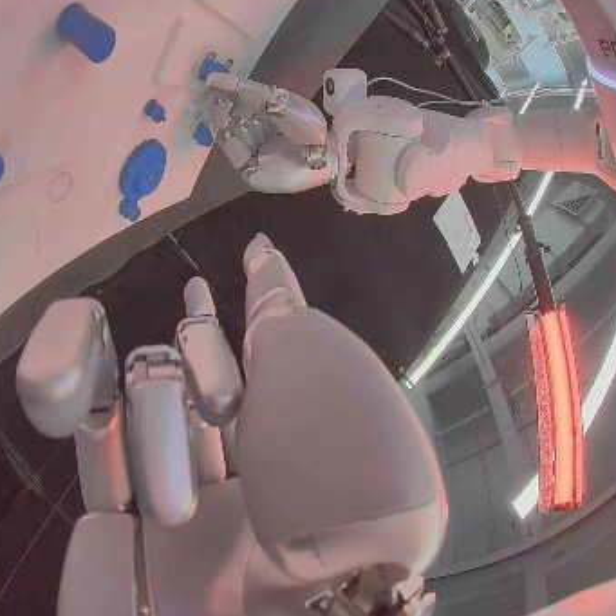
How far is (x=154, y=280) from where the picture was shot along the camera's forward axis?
32.16 inches

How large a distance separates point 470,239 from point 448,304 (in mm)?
299

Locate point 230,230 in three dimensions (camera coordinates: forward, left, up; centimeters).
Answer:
(95.7, 31.6, 26.3)

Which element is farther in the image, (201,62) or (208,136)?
(208,136)

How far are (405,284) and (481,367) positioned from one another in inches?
77.26

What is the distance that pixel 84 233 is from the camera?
177 millimetres

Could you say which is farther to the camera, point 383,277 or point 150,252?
point 383,277

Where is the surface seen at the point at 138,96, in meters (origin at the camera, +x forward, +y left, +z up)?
(0.144, 0.135, 0.149)

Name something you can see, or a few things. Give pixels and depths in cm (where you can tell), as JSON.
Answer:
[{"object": "disc", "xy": [138, 170], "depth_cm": 19.0}, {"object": "cylinder", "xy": [84, 28]}]

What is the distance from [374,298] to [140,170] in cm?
101.7

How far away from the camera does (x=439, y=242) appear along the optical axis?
1.08 m

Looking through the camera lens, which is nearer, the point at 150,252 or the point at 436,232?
the point at 150,252

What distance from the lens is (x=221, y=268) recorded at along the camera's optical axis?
986 millimetres

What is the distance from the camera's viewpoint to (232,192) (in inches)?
23.53

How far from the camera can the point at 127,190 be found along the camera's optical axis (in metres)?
0.19

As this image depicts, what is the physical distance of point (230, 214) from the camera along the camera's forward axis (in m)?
0.93

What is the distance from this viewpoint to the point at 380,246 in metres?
1.04

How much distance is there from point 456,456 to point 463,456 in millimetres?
89
